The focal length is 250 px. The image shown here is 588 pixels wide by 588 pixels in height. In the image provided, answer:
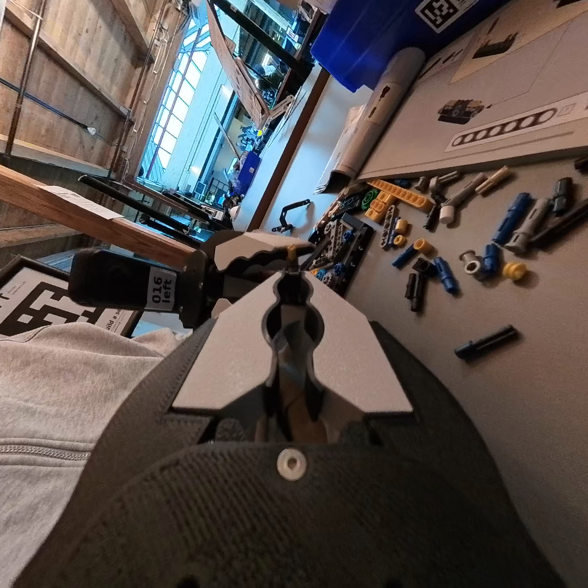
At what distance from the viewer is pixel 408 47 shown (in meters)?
0.24

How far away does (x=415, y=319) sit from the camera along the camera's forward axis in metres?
0.15

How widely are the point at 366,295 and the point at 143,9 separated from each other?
715.3 cm

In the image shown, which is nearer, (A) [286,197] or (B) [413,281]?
(B) [413,281]

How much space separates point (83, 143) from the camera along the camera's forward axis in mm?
4404

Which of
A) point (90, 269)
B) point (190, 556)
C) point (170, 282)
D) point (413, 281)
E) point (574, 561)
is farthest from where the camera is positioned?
point (170, 282)

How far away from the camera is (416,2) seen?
203 mm

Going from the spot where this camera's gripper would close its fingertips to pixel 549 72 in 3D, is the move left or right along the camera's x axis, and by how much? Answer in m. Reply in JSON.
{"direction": "right", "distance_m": 0.130}

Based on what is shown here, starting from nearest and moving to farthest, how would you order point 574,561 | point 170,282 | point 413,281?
point 574,561 < point 413,281 < point 170,282

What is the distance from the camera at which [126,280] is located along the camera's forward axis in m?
0.20

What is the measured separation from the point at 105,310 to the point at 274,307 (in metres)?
0.78

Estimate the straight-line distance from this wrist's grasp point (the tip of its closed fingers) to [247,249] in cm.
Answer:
5.0

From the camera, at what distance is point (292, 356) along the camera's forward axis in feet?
0.91

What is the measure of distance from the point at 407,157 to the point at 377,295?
11.9cm

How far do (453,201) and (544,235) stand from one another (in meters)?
0.06

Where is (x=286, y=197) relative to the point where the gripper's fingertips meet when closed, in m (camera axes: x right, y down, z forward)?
(-0.018, -0.228, 0.464)

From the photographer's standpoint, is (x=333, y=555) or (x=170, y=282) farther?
(x=170, y=282)

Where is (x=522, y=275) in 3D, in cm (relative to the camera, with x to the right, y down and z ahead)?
(9.8, -0.8, 10.5)

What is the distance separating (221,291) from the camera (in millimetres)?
228

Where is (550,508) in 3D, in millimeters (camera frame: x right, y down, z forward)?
(79, 66, 76)

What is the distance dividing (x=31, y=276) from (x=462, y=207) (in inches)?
35.53

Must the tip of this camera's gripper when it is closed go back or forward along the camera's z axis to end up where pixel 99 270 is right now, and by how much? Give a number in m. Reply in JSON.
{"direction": "forward", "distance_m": 0.033}

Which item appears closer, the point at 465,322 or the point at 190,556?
the point at 190,556

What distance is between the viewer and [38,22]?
242.7cm

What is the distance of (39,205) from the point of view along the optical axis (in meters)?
1.65

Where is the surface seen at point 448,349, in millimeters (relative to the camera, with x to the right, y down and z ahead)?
(76, 27, 122)

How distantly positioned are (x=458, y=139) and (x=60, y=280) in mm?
884
